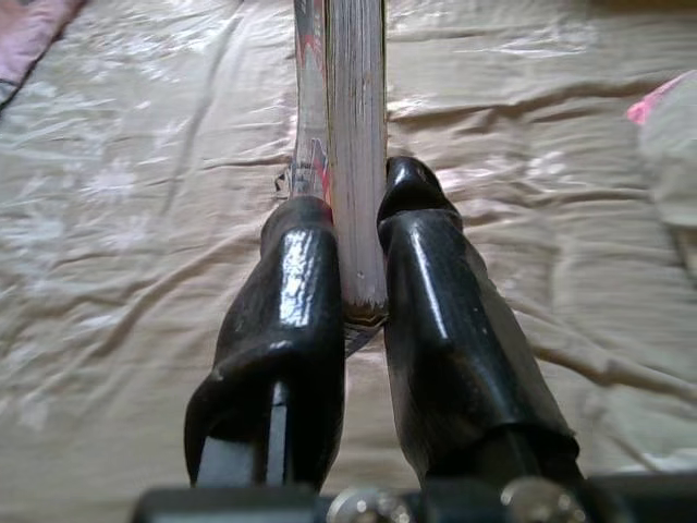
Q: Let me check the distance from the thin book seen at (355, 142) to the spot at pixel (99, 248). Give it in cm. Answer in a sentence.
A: The direct distance between the thin book seen at (355, 142) and the spot at pixel (99, 248) works out to 51.1 cm.
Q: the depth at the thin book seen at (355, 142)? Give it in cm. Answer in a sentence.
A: In camera coordinates, the thin book seen at (355, 142) has a depth of 7.9 cm.
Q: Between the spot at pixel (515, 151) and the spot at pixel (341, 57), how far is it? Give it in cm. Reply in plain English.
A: Straight-line distance, the spot at pixel (341, 57) to the spot at pixel (515, 151): 48.7 cm.
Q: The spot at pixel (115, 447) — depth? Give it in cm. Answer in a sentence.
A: The image puts the spot at pixel (115, 447) at a depth of 36.9 cm.
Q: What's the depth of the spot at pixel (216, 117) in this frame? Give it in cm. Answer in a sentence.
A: The camera sees the spot at pixel (216, 117) at a depth of 61.8 cm.
